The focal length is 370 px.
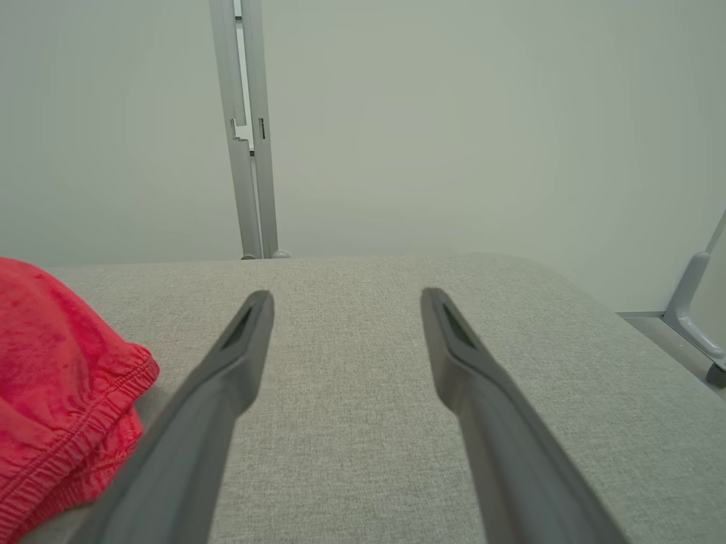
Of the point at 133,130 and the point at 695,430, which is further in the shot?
the point at 133,130

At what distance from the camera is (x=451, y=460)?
9.09 inches

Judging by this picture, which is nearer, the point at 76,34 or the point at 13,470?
the point at 13,470

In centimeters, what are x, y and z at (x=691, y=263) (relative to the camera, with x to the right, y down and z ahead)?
(75.7, -2.0, 89.7)

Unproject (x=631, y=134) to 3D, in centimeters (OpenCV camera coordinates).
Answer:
(51.1, -26.2, 73.8)

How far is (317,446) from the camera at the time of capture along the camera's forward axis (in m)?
0.233

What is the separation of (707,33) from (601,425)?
78.8 centimetres

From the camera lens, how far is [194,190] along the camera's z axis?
684mm

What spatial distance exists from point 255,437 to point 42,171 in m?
0.713

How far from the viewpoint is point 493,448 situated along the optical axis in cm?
6.6

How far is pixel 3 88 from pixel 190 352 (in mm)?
651

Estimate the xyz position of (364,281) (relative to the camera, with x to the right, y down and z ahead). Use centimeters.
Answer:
(0.1, 1.1, 42.2)

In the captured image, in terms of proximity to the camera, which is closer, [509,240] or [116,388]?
[116,388]

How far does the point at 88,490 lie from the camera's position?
0.180 metres

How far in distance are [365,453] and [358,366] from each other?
0.247ft

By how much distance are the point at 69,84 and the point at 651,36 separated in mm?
994

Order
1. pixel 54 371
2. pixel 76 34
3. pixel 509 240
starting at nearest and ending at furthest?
pixel 54 371
pixel 76 34
pixel 509 240

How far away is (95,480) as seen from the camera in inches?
7.13

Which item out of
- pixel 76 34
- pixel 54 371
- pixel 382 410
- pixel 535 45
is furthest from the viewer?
pixel 535 45

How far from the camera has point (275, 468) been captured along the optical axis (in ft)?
0.715

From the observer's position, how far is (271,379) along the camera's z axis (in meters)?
0.275

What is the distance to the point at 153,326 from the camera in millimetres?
320

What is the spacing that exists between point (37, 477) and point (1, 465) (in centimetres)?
1.6
